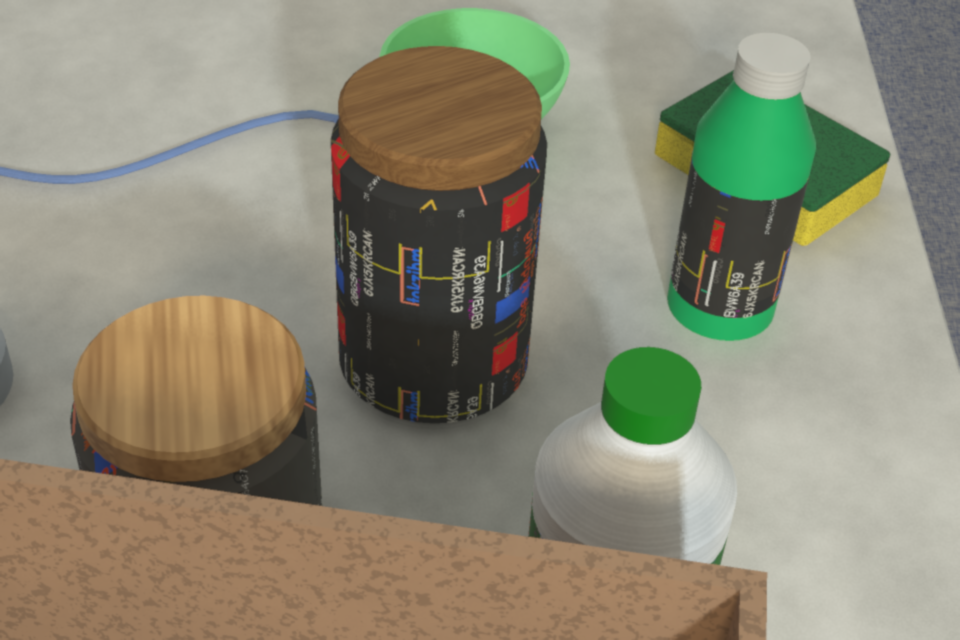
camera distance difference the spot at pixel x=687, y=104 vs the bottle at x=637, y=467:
0.319 meters
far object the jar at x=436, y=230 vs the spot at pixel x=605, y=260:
the spot at pixel x=605, y=260
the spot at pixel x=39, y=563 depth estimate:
0.410 meters
